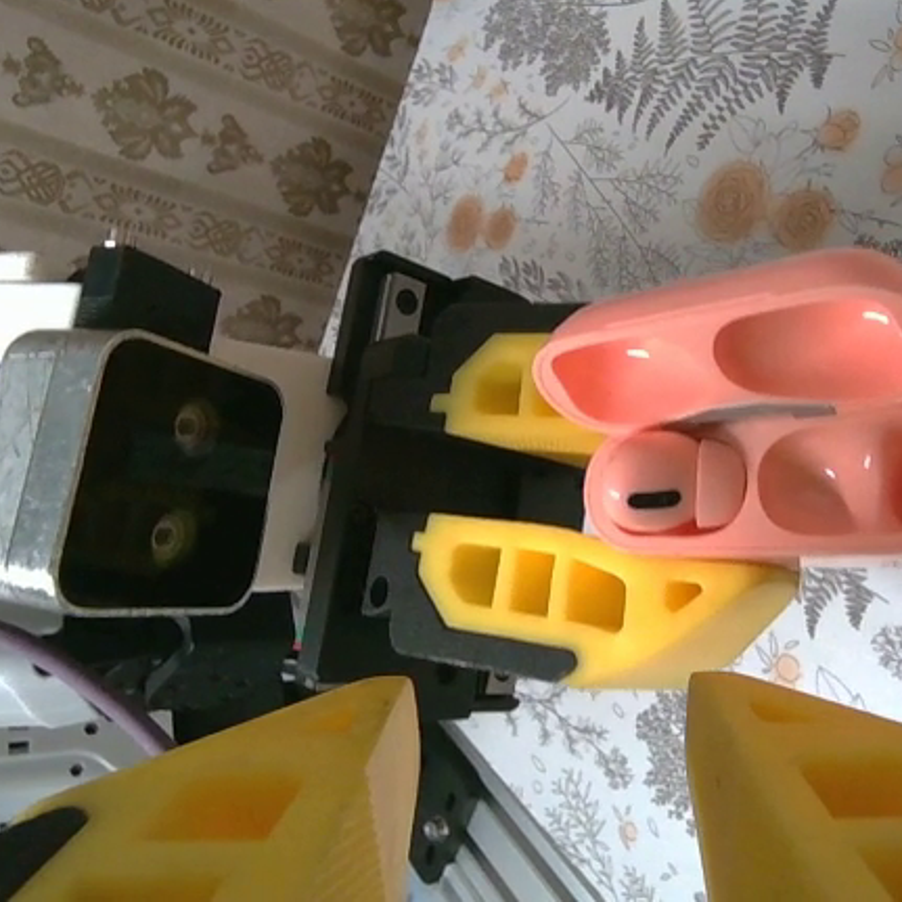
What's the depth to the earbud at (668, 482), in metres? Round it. 0.12 m.
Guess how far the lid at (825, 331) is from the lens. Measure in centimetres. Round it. 10 cm.
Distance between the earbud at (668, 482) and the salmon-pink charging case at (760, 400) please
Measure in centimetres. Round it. 2 cm.
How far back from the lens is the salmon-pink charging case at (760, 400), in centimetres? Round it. 11 cm.
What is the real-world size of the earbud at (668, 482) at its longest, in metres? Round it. 0.02 m.
